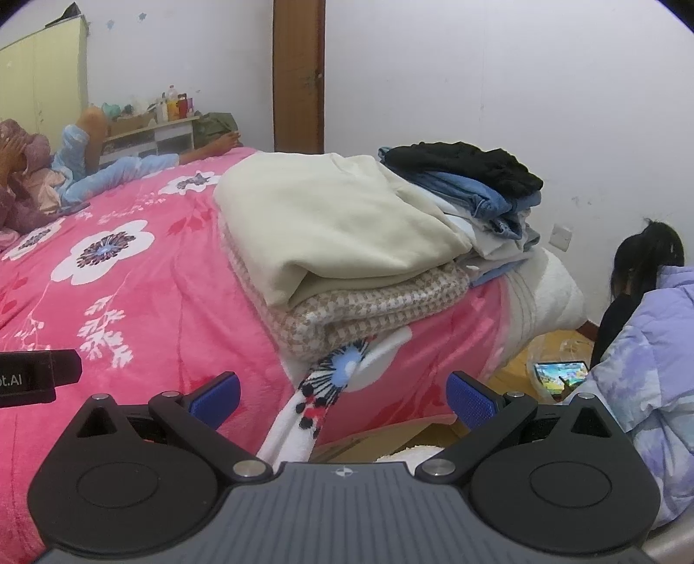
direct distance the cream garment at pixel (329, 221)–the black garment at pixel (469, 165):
21.2cm
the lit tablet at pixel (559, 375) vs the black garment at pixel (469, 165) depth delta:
46.5cm
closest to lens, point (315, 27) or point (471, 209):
point (471, 209)
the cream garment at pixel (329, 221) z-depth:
29.3cm
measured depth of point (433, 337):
35.3cm
